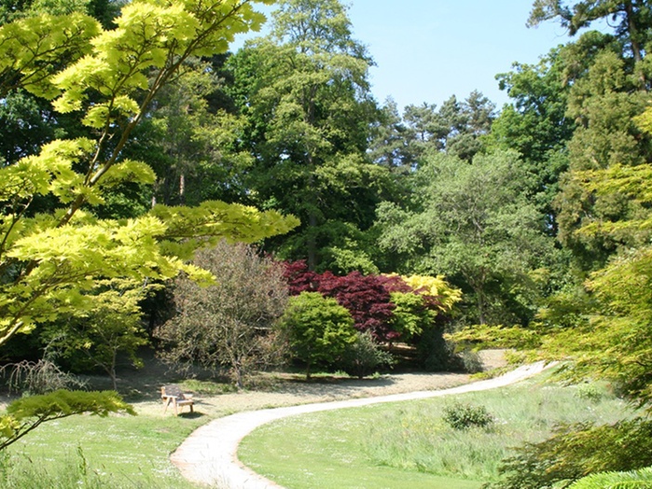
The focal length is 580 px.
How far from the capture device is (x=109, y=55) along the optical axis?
10.4 feet

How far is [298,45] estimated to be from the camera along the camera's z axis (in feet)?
95.5

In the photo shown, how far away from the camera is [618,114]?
1986 centimetres

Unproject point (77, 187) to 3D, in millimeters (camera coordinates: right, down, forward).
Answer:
(-1496, -346, 3482)

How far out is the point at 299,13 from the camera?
2929 cm

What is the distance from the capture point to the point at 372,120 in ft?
102

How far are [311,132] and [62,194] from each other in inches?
1000

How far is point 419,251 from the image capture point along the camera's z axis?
30074 millimetres

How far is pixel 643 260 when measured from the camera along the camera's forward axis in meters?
4.10

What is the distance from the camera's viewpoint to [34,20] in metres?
3.38

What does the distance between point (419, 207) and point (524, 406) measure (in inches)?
725

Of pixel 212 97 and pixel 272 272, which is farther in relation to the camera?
pixel 212 97

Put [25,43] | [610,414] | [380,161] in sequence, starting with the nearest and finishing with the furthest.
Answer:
[25,43] < [610,414] < [380,161]

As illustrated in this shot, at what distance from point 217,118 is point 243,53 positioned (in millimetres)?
5961

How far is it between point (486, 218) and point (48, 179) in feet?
88.2

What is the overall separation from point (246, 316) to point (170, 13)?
16224mm

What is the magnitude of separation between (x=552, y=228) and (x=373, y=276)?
18052 mm

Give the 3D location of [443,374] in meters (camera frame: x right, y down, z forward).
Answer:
(4.90, 5.43, 23.95)

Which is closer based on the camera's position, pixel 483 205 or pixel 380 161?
pixel 483 205

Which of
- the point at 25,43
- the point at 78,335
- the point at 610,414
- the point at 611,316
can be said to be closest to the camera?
the point at 25,43

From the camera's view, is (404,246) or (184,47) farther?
(404,246)

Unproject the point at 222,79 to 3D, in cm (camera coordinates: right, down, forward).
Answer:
(-583, -928, 3248)

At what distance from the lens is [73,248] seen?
261 cm
